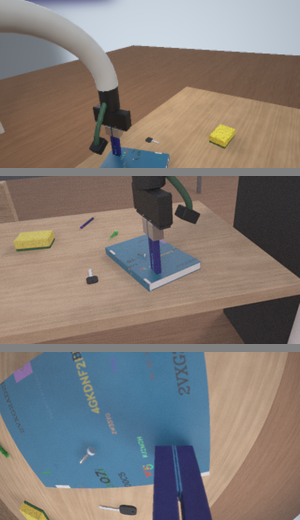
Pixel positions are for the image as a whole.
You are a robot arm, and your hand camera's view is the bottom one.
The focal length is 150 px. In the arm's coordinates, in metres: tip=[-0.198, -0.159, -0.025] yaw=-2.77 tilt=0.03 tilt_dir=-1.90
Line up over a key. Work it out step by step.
Key: at (122, 509)
Spot straight below the gripper: (173, 450)
Gap right in the image ≈ -0.062 m
Gap up in the image ≈ -0.118 m
Image right, in the arm's axes = (cos(yaw), sin(yaw)) = (cos(-2.77), sin(-2.77)) = (-0.932, -0.363)
Image up, in the arm's axes = (-sin(yaw), cos(yaw)) = (0.363, -0.932)
Move = gap right × image right + gap up × image up = -0.062 × (-0.932, -0.363) + (-0.118) × (0.363, -0.932) = (0.015, 0.132) m
New position = tip + move = (-0.198, -0.159) + (0.015, 0.132) = (-0.183, -0.027) m
Length of the move = √(0.015² + 0.132²) = 0.133 m
Lined up to begin with (within 0.02 m)? 0.133 ≥ 0.02, so no
